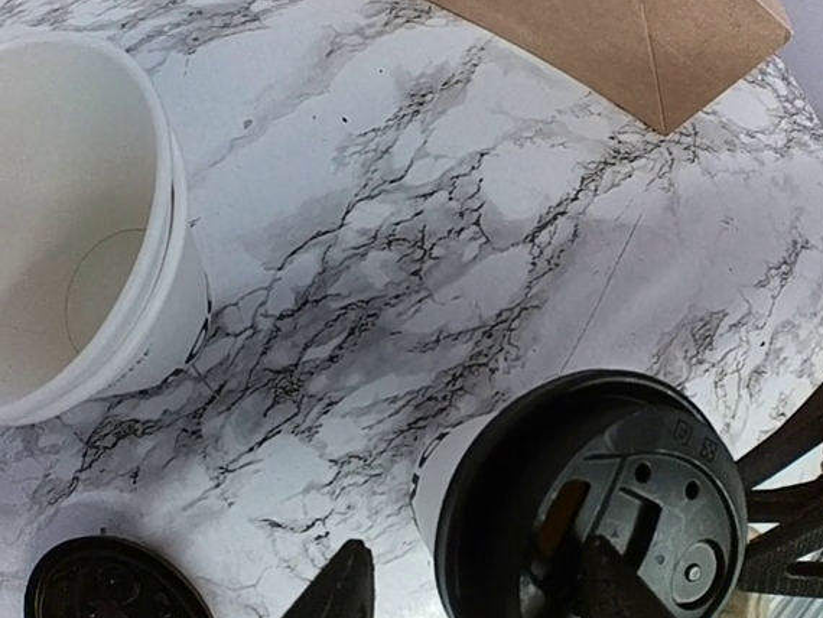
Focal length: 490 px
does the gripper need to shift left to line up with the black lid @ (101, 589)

Yes

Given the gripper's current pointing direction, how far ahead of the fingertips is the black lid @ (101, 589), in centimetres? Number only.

1.6

